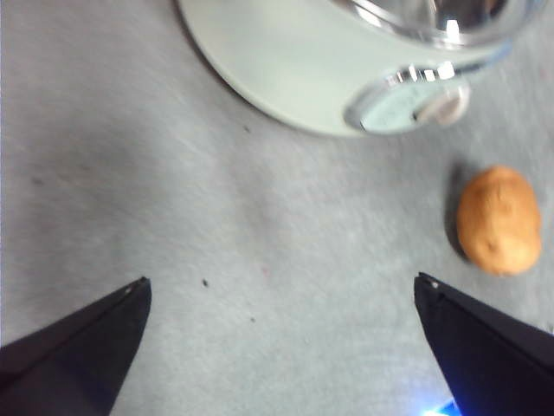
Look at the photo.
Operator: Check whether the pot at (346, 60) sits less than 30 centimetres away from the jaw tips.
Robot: yes
